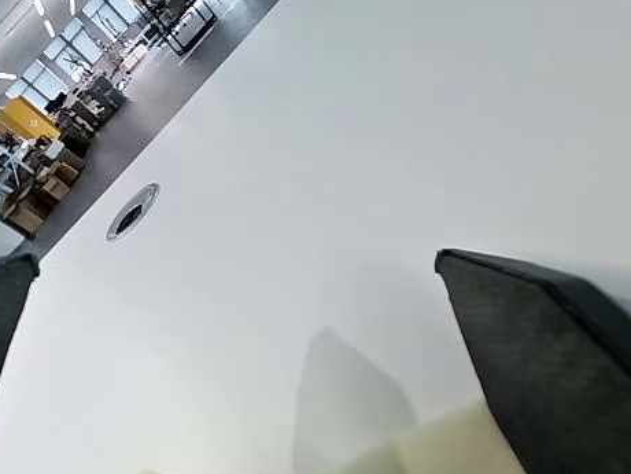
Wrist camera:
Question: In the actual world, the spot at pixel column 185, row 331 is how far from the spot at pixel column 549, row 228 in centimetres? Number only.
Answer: 15.3

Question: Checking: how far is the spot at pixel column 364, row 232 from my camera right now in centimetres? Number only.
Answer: 16.0

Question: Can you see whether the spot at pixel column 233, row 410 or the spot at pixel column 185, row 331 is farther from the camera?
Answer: spot at pixel column 185, row 331

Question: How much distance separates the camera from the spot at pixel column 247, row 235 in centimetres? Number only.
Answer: 21.6

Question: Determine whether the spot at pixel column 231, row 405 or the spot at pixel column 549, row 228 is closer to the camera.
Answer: spot at pixel column 549, row 228

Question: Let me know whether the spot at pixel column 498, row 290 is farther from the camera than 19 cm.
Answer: No

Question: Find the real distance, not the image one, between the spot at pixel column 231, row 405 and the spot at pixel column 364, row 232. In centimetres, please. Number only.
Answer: 7.9

